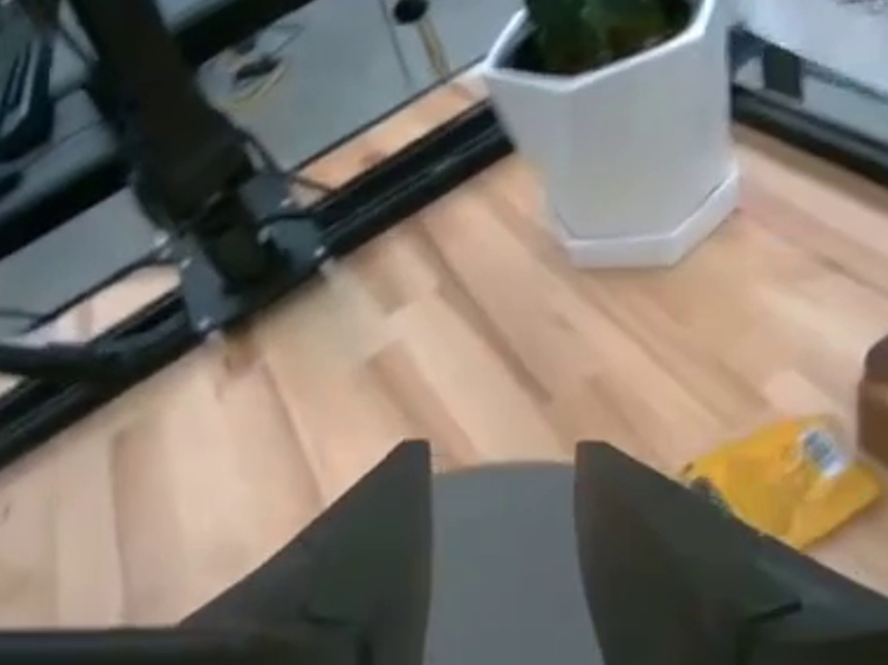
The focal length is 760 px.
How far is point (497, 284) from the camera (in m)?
0.54
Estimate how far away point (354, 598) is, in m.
0.06
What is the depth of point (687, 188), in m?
0.46
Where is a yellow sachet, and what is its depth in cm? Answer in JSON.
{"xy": [788, 476], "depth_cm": 34.6}
